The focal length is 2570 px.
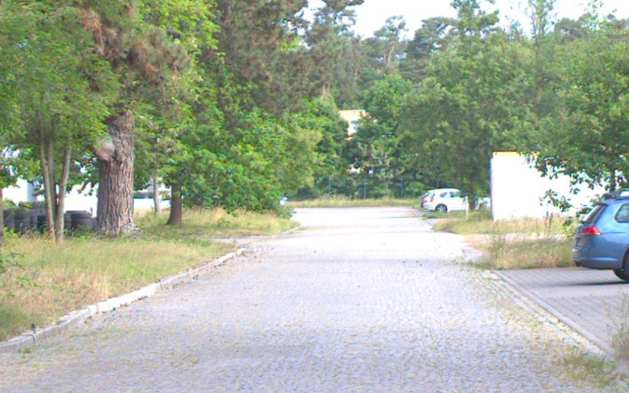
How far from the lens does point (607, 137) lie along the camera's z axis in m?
54.0

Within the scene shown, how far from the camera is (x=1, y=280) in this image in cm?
3412

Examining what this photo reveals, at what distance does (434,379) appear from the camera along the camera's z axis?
20.7m

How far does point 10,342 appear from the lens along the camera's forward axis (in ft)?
87.1

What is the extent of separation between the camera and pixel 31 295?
32617 millimetres

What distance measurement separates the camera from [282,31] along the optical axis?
188 ft
